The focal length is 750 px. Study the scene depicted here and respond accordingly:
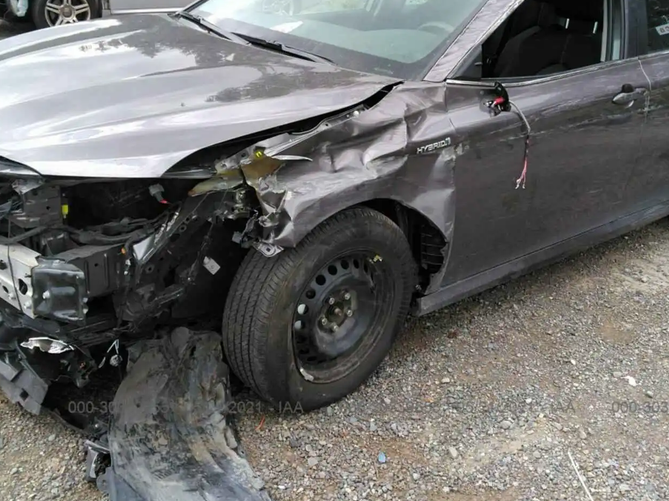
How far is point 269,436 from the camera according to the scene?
2.83m

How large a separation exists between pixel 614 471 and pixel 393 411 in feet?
2.74

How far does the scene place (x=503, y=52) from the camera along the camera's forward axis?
3.30 m

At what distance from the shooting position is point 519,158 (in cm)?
316

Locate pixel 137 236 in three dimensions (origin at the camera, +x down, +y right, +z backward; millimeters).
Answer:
(-48, -641, -2440)

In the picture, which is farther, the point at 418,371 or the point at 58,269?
the point at 418,371

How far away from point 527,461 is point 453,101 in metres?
1.40

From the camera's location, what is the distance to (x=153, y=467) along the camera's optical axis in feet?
8.15

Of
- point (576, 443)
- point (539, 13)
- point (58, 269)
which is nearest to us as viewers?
point (58, 269)

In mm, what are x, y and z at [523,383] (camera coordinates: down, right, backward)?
(566, 806, -3247)

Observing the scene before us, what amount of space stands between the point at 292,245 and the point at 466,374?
3.87 feet

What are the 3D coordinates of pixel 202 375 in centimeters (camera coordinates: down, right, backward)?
(46, -49, -279)

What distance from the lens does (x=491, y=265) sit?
131 inches

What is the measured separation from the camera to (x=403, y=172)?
279cm

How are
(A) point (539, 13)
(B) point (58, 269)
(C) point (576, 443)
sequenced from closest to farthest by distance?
1. (B) point (58, 269)
2. (C) point (576, 443)
3. (A) point (539, 13)

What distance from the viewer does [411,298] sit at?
3150mm

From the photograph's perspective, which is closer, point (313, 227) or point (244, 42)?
point (313, 227)

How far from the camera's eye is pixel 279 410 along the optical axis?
9.40 ft

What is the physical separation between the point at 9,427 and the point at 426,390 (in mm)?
1606

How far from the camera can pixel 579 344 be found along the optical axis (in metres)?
3.56

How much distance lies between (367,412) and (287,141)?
1144 millimetres

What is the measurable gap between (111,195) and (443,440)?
152cm
